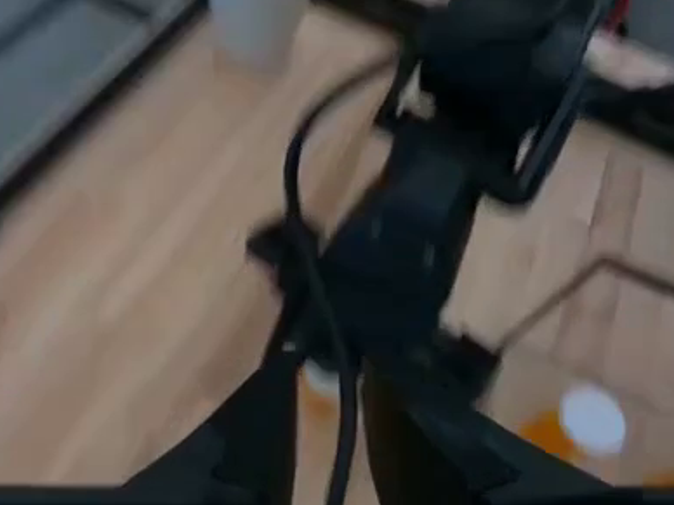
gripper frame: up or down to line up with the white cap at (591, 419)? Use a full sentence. In gripper coordinates, the vertical direction toward the white cap at (591, 419) is down.
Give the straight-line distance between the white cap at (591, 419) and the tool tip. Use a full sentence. Measured at the fingertips, my distance to the white cap at (591, 419) is 35.1 cm.
